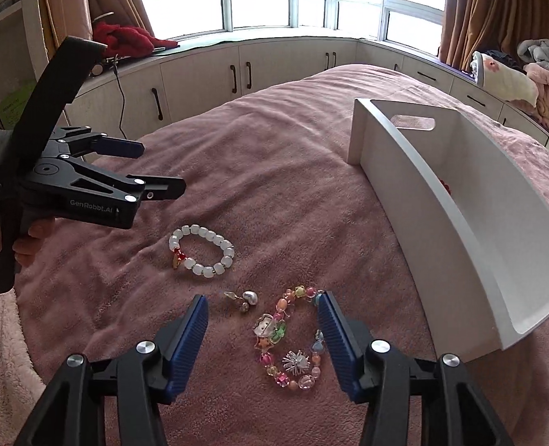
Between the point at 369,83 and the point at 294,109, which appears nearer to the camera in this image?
the point at 294,109

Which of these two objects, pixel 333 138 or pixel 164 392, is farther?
pixel 333 138

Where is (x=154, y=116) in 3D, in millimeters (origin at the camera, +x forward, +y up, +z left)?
(767, 385, 423)

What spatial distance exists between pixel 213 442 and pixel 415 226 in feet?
0.785

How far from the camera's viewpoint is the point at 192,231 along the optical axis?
0.252 metres

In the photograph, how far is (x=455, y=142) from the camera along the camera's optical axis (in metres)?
0.289

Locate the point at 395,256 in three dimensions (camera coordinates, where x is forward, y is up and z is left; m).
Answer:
(0.231, -0.033, -0.122)

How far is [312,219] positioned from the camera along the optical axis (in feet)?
0.852

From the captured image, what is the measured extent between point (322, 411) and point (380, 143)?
0.259 m

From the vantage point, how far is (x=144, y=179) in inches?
6.20

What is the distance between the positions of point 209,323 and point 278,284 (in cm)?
6.8

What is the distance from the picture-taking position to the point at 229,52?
0.825 m

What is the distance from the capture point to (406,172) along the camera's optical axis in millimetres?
201

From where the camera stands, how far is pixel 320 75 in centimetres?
62.0

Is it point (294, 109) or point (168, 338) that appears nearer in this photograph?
point (168, 338)

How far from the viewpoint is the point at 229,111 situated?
0.435m

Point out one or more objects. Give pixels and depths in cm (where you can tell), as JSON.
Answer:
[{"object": "white bracelet", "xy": [228, 254]}, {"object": "colourful bead bracelet", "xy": [267, 325]}, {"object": "white tray", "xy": [448, 206], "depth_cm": 14.4}, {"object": "red garment", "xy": [125, 39], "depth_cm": 62.4}]

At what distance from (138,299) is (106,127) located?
0.726 meters
